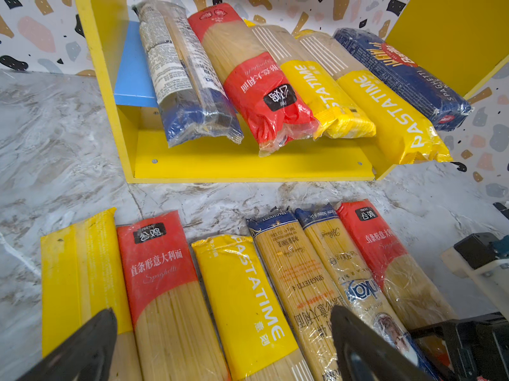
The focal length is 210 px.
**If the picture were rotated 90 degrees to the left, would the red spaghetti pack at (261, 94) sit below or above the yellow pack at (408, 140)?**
below

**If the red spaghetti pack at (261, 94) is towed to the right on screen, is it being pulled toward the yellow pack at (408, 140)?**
yes

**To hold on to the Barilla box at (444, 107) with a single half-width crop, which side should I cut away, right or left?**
left

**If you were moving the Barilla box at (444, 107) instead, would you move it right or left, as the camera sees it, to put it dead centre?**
left

